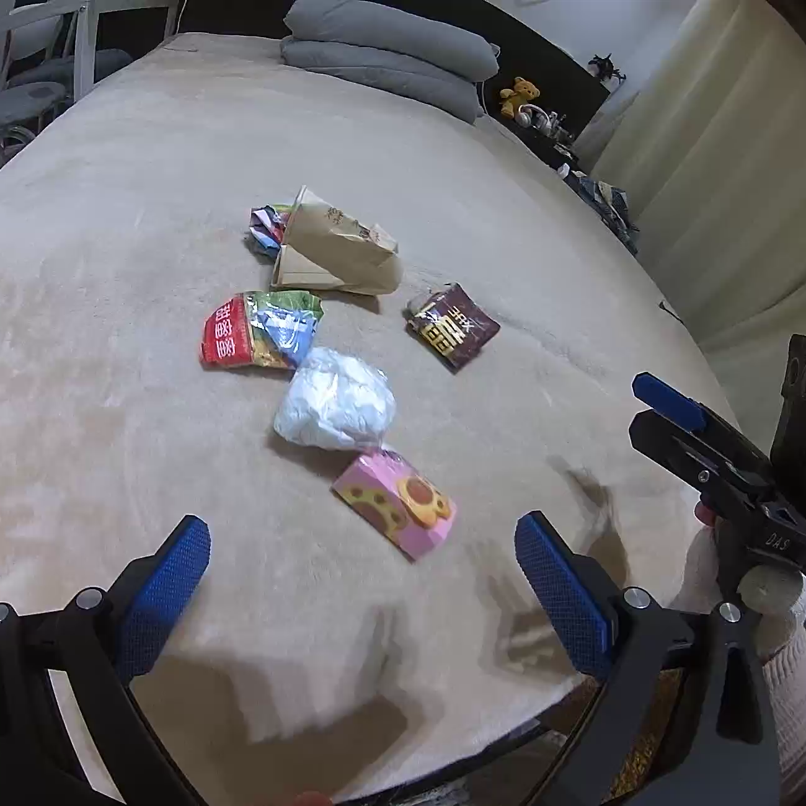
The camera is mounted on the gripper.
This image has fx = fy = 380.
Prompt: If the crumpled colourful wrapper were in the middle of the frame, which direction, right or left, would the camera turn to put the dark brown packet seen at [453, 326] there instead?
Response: right

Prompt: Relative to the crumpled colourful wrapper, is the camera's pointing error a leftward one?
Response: no

